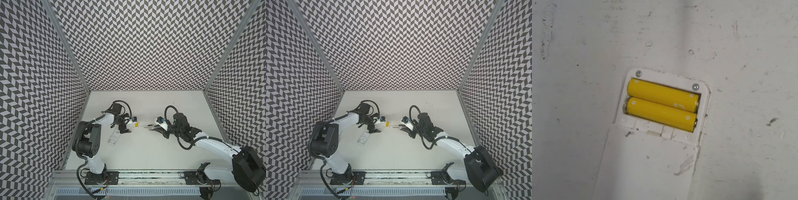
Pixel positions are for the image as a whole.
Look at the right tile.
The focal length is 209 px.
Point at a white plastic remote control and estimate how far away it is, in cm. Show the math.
Pixel: (647, 181)
Opposite edges: (600, 161), (690, 183)
Apparent span = sqrt((690 - 600)**2 + (183 - 161)**2) = 93 px
Physical span ~ 6.2 cm
Distance from the camera = focal length * physical span / apparent span = 209 * 6.2 / 93 = 13.9 cm
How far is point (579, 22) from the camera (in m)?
0.16
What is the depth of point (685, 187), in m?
0.13
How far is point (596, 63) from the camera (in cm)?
15.0
